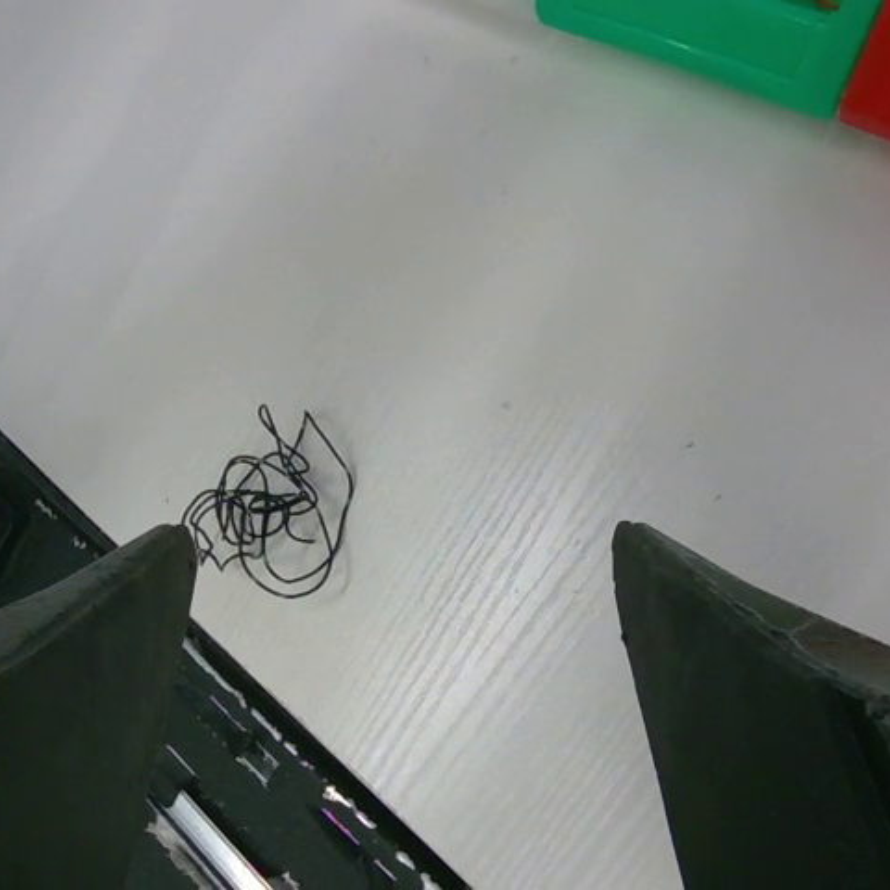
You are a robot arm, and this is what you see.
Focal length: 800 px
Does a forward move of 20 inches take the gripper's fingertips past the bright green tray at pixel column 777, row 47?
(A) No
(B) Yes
B
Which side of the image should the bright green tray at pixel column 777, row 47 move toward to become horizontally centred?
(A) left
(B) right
A
